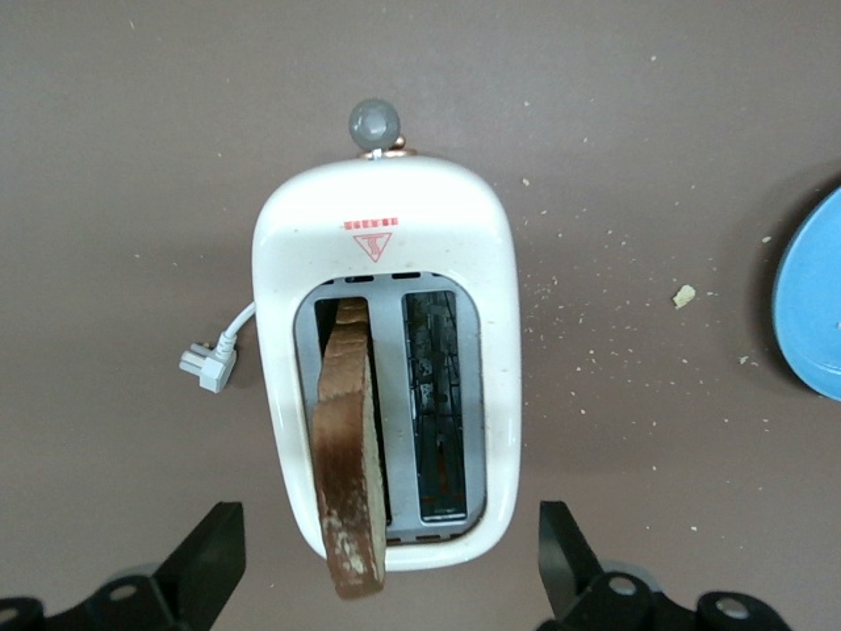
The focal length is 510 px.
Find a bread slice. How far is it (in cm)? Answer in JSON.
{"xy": [346, 452], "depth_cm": 18.9}
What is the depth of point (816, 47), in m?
0.356
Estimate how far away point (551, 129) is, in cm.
36.8
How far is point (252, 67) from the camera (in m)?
0.352
